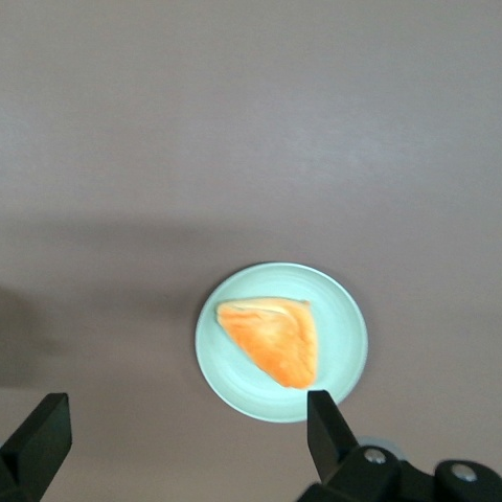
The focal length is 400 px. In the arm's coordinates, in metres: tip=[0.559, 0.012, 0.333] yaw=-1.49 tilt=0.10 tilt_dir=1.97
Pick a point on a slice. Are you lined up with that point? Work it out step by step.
Slice: at (272, 329)
Spot straight below the gripper: (236, 251)
Error right in the picture ≈ 0.041 m
Error up in the picture ≈ -0.084 m
Picture right, in the arm's axes = (cos(yaw), sin(yaw)) = (cos(-1.49), sin(-1.49)) = (0.081, -0.997)
Picture up, in the arm's axes = (-sin(yaw), cos(yaw)) = (0.997, 0.081)
Move = error right × picture right + error up × picture up = 0.041 × (0.081, -0.997) + (-0.084) × (0.997, 0.081) = (-0.080, -0.048) m
Goal = tip + move = (0.559, 0.012) + (-0.080, -0.048) = (0.479, -0.036) m
Distance to move = √((-0.080)² + (-0.048)²) = 0.093 m
Lined up (within 0.02 m)? 0.093 ≥ 0.02, so no
